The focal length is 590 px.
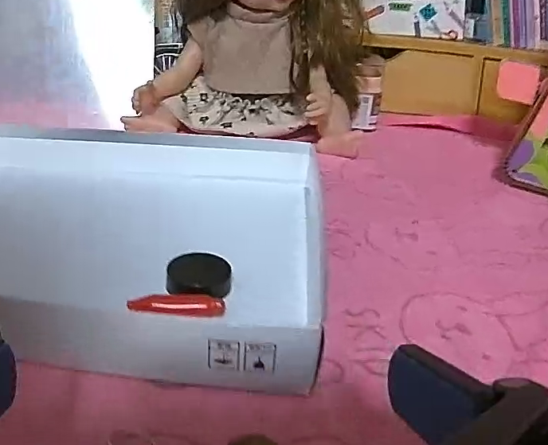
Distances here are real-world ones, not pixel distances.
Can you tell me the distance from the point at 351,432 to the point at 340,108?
14.14 inches

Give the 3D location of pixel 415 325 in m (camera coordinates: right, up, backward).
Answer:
(0.073, -0.053, -0.295)

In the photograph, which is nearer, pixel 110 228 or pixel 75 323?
pixel 75 323

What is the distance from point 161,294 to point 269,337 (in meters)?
0.078

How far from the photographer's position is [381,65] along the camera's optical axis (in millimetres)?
578

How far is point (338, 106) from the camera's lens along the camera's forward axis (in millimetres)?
532

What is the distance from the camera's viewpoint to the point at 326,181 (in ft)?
1.524

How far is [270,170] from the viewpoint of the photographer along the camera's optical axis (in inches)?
17.24

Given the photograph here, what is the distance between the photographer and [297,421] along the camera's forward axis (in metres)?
0.230

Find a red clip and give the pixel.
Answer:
[177, 305]

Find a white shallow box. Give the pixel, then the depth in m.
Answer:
(135, 341), 0.231 m

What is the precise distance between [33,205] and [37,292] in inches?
4.28

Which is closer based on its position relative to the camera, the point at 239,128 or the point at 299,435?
the point at 299,435

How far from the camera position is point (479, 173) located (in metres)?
0.506

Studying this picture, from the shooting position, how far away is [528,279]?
1.129 ft

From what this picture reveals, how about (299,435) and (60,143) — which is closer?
(299,435)

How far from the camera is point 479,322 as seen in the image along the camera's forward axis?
0.987ft

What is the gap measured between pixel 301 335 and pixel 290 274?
10.2 centimetres

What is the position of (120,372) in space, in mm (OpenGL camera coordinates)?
(-64, -64, -240)
